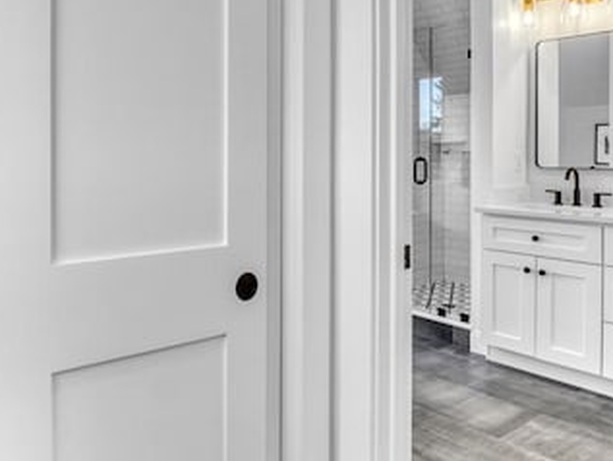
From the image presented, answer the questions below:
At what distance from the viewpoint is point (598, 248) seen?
3.26 meters

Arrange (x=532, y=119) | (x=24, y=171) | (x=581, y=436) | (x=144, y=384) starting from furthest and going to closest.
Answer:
(x=532, y=119) → (x=581, y=436) → (x=144, y=384) → (x=24, y=171)

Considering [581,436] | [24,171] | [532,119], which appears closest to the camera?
[24,171]

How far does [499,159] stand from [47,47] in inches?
125

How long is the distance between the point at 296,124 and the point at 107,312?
611 millimetres

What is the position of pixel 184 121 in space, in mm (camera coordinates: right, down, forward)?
(-258, -230, 1276)

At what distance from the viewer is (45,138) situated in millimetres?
1063

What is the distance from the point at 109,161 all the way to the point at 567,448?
2.37 m

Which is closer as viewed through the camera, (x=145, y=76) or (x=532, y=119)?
(x=145, y=76)

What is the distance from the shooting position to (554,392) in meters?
3.40

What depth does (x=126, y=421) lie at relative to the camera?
1.24 m

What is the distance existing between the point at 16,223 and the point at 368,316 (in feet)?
2.66

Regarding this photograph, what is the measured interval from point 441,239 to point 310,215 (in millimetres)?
3065

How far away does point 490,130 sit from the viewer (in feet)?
12.3

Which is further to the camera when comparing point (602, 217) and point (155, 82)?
point (602, 217)

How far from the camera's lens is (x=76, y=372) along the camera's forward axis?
116cm

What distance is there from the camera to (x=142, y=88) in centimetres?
120

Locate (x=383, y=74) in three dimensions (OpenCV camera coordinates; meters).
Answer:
(0.17, -0.36, 1.44)

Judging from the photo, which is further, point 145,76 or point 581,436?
point 581,436

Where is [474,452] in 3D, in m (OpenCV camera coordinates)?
(0.66, 0.88, 2.67)

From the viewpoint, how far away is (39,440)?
111 cm

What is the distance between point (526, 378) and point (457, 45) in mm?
2098

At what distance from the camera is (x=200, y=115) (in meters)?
1.30
